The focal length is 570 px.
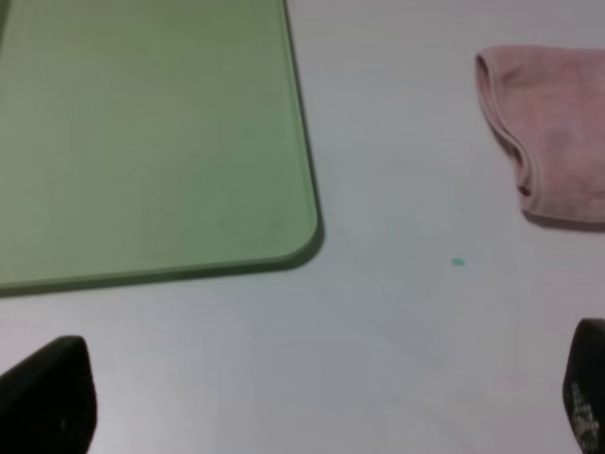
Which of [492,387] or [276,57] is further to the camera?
[276,57]

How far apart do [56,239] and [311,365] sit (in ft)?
0.666

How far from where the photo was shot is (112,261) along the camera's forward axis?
403 mm

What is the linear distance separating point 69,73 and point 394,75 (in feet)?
0.936

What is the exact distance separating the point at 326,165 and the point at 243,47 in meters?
0.154

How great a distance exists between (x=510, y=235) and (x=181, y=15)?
14.26 inches

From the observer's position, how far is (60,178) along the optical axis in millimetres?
443

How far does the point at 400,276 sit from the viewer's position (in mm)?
400

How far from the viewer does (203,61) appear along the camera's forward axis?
517 millimetres

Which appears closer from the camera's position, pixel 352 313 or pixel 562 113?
pixel 352 313

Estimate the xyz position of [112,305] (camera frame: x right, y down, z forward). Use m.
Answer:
(-0.126, 0.054, 0.387)

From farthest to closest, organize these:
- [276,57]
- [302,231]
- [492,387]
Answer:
[276,57], [302,231], [492,387]

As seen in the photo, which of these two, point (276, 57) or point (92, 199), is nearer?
point (92, 199)

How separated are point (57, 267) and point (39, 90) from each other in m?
0.181

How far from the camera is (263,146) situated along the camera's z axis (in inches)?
18.22

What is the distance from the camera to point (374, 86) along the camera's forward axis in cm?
50.5

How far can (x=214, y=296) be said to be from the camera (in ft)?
1.281

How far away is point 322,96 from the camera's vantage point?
497 mm

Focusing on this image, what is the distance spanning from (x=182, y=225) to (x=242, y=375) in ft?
0.399

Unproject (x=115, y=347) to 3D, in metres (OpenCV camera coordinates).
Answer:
(-0.119, 0.079, 0.370)

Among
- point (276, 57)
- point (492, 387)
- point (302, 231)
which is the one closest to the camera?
point (492, 387)

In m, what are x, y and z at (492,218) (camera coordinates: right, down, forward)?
(0.141, -0.004, 0.427)

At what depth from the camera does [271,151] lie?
0.460 meters
